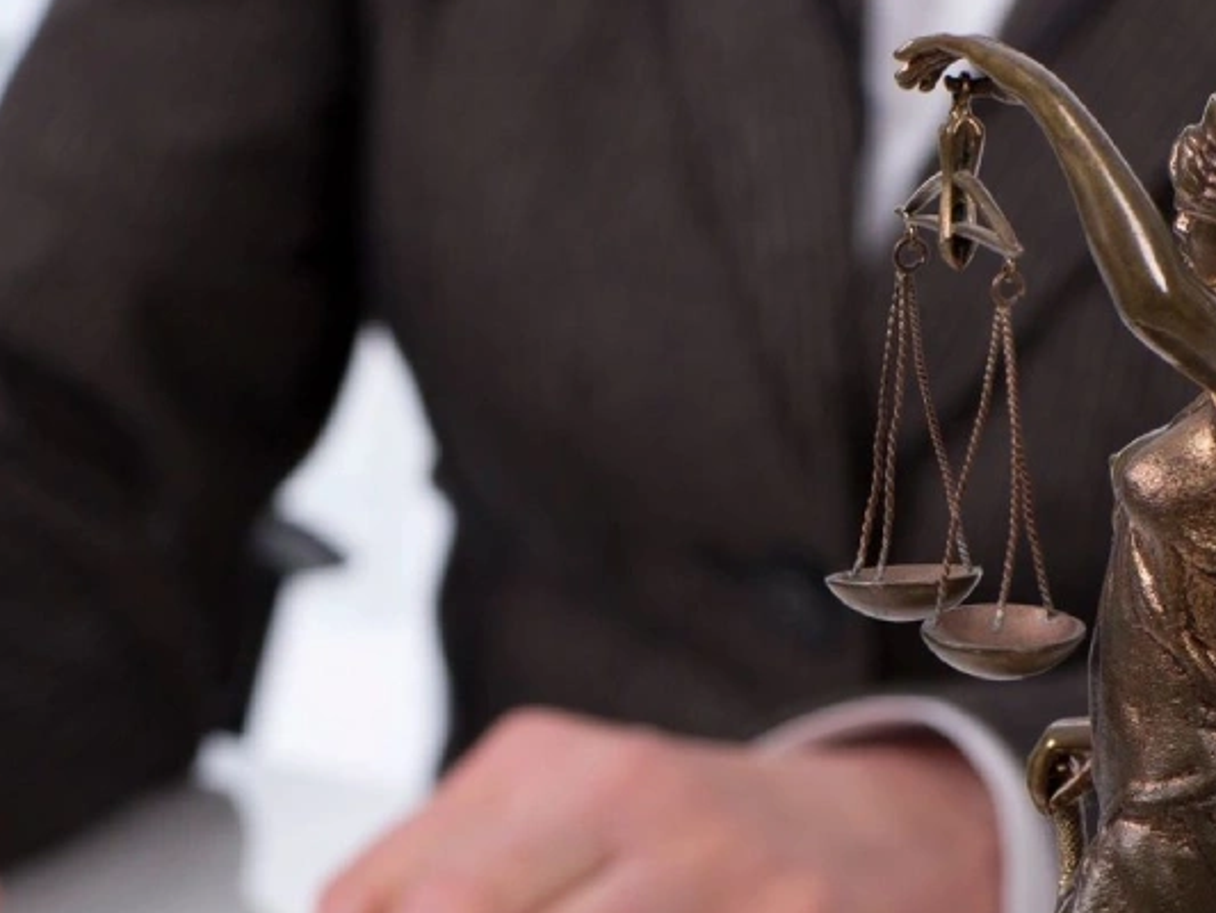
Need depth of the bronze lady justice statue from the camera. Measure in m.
around 0.694 metres
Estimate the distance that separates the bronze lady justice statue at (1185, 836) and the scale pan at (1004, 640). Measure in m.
around 0.038 metres
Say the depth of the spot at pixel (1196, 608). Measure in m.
around 0.685 metres
